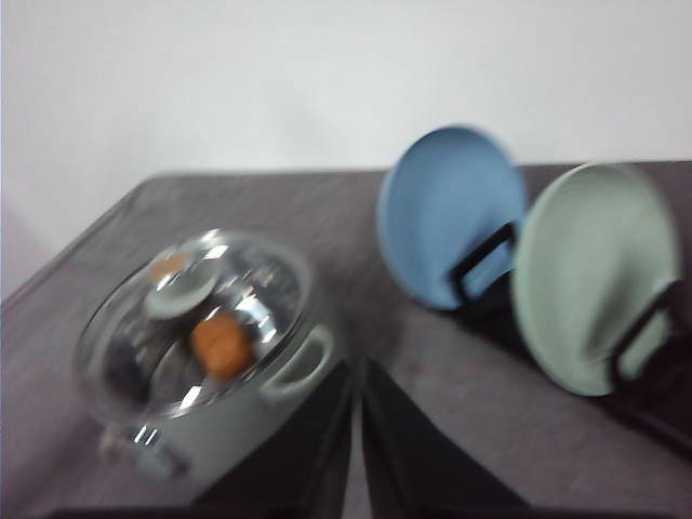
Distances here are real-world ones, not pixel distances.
Straight-line distance, pixel (137, 151) to pixel (634, 368): 102.4 cm.
From the look of it, pixel (315, 468) is 7.5 cm from the camera.
Of pixel (137, 151) and pixel (572, 403), the one in front from the camera's view is pixel (572, 403).
Along the camera's viewing axis, pixel (651, 345) is 44.9 cm out.
The direct distance between pixel (315, 468) and pixel (572, 403) works out to 44.0 cm.
Measured point to point, pixel (406, 502) and pixel (651, 345) are 46.6 cm apart.
